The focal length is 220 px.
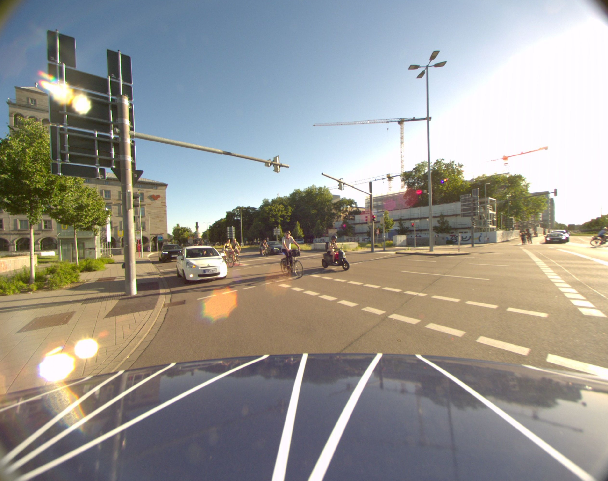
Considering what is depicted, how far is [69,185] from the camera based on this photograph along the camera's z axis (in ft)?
29.5

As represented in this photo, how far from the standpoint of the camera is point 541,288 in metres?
5.99

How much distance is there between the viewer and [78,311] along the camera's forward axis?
5.90 meters

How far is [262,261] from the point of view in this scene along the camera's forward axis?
17058mm

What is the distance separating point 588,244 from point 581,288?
73.3ft

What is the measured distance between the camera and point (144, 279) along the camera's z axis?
10.9m

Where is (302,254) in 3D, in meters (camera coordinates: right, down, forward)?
(-0.15, 1.40, 22.10)

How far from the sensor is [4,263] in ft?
47.0

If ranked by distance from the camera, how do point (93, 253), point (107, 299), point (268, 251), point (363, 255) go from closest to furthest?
1. point (107, 299)
2. point (363, 255)
3. point (268, 251)
4. point (93, 253)

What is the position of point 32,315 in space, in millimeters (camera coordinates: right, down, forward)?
(-6940, 1925, 5650)

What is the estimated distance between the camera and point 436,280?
765 cm

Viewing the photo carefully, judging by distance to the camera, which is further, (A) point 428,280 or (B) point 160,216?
(B) point 160,216

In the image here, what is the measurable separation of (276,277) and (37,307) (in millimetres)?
7205

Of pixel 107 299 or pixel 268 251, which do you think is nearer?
pixel 107 299

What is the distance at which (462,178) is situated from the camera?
63165mm

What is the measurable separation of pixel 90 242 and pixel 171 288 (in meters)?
24.2

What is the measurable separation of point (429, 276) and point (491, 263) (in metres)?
5.07

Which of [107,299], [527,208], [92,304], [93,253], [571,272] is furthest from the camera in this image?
[527,208]

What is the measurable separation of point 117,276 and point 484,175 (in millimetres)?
77717

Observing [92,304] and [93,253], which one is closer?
[92,304]

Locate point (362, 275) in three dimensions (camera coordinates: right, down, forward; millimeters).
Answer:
(2438, 1478, 9170)

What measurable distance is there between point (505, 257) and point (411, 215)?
44.3 metres

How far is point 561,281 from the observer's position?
6.71m
